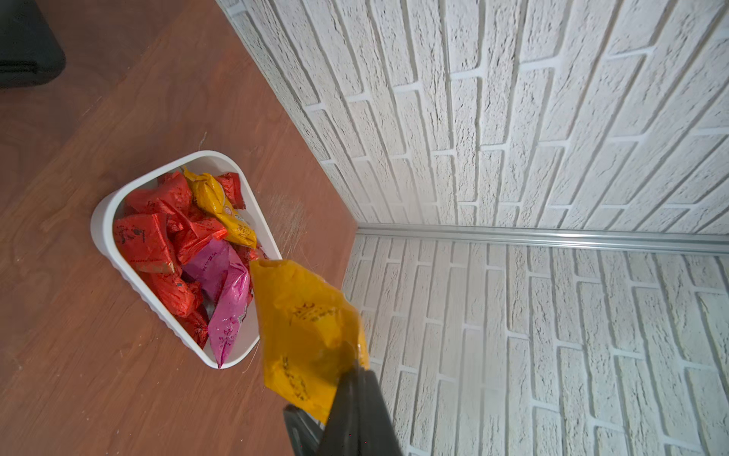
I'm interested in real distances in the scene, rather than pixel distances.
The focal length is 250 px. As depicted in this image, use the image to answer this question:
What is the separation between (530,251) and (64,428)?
2.917 ft

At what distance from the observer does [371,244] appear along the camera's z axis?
848 mm

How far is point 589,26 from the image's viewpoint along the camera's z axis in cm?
31.7

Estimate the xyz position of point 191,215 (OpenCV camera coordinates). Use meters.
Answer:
(-0.188, -0.021, 0.287)

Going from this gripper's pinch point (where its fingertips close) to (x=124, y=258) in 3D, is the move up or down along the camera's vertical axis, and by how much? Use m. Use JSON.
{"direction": "up", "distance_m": 0.030}

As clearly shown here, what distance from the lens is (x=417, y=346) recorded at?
67.0 centimetres

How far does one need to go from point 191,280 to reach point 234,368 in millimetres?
189

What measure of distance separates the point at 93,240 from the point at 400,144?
1.634 feet

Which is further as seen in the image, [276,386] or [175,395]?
[175,395]

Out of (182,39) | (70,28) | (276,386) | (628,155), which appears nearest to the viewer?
(276,386)

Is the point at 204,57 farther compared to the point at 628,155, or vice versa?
the point at 628,155

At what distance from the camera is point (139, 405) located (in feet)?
0.996

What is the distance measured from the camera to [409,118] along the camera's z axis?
0.489 m

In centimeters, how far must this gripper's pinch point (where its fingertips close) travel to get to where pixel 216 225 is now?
26.1

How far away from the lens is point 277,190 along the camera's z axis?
500mm

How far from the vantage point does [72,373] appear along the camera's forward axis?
0.252 meters

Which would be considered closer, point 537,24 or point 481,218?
point 537,24

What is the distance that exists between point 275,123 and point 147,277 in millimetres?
329

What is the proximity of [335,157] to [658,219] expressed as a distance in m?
0.738

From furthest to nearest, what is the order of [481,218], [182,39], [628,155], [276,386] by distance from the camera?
[481,218], [628,155], [182,39], [276,386]

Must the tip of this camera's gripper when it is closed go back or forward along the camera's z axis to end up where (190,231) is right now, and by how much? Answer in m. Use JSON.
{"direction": "forward", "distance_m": 0.174}

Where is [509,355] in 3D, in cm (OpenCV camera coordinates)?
(35.8, 26.6, 60.4)

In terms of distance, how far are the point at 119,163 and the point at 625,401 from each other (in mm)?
914

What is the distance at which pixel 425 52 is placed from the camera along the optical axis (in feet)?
1.267

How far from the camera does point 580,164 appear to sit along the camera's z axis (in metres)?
0.487

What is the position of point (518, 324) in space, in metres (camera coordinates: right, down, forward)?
(0.393, 0.206, 0.629)

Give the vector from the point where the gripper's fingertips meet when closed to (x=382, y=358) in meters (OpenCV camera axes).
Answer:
(0.063, 0.256, 0.585)
